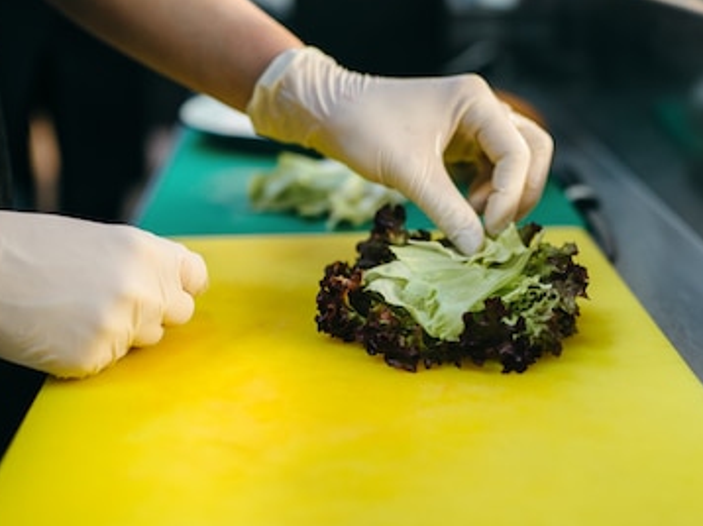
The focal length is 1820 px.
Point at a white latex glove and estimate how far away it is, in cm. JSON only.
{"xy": [48, 287], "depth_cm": 95.2}
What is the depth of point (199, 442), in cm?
91.9
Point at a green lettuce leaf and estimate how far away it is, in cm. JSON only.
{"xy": [456, 279], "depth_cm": 106.0}
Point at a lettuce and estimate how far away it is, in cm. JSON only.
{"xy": [452, 297], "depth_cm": 104.1}
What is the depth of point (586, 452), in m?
0.910
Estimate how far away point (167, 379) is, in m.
0.990
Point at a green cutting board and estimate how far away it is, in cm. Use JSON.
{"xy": [226, 189], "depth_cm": 142.9}
